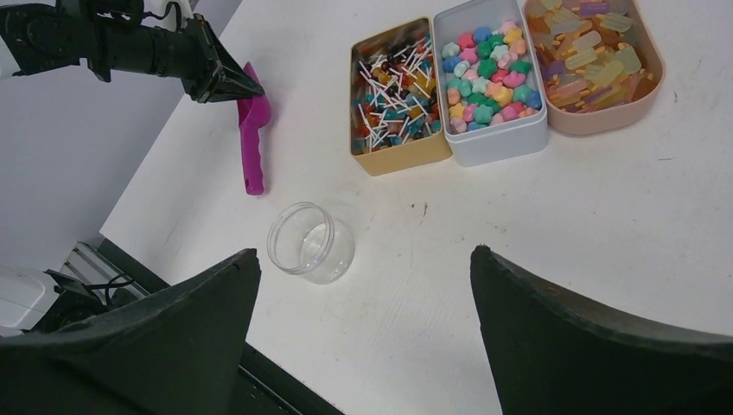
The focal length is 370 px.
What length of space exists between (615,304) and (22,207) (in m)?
0.902

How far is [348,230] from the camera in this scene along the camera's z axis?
1.515 ft

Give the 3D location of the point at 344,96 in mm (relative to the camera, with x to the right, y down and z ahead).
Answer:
(-34, -172, 559)

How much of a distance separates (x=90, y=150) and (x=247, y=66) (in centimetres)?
37.7

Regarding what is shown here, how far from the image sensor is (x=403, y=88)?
0.491 m

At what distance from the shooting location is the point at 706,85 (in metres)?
0.350

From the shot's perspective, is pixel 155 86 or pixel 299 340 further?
pixel 155 86

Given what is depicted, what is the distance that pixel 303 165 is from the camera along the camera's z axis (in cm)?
54.1

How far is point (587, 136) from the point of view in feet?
1.249

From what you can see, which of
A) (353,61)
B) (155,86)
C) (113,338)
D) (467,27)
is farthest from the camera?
(155,86)

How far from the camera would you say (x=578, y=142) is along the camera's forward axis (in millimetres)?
382

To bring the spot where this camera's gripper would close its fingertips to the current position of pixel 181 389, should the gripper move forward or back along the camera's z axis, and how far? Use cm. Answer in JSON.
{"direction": "back", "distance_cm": 6.2}

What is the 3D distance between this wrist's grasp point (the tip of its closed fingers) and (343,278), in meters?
0.298

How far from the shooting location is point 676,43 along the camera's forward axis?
0.377 meters

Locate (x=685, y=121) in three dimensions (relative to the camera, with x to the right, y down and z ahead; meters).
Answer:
(0.297, -0.084, 0.346)

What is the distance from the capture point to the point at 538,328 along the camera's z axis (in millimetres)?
90

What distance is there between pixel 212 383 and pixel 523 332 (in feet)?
0.284

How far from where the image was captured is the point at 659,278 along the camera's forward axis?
1.013ft

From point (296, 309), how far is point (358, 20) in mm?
472

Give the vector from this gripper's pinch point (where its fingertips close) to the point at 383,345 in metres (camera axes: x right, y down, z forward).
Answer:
(0.018, 0.122, 0.238)

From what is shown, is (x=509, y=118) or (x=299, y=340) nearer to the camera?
(x=509, y=118)

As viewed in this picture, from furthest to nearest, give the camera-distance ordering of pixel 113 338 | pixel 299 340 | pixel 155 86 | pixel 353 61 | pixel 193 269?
pixel 155 86 → pixel 193 269 → pixel 353 61 → pixel 299 340 → pixel 113 338

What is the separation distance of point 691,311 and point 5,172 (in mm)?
947

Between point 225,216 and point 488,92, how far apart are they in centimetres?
41.3

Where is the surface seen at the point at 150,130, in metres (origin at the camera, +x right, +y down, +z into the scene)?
(-0.460, -0.172, 0.787)

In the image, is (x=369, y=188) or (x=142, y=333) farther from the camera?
(x=369, y=188)

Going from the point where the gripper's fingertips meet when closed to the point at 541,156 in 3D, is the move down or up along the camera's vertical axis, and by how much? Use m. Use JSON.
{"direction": "up", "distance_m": 0.076}
